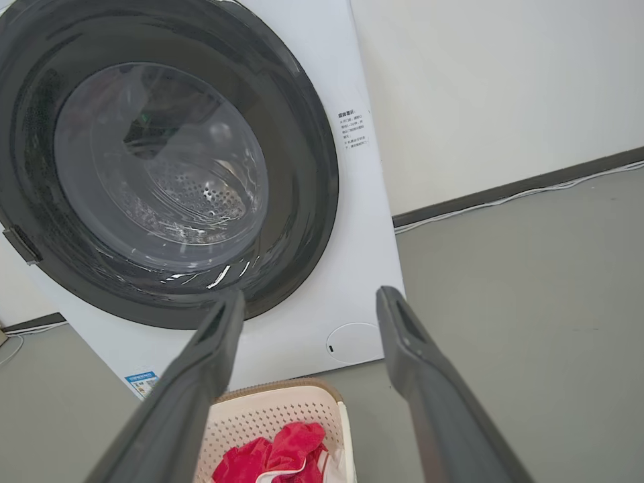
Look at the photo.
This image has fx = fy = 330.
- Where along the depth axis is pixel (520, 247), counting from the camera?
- about 77 centimetres
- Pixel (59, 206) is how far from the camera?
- about 48 centimetres
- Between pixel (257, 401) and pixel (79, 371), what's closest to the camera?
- pixel (257, 401)
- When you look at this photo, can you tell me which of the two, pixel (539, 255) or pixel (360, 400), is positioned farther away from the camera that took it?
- pixel (539, 255)
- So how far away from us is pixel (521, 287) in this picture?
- about 69 centimetres
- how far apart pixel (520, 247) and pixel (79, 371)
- about 119 centimetres
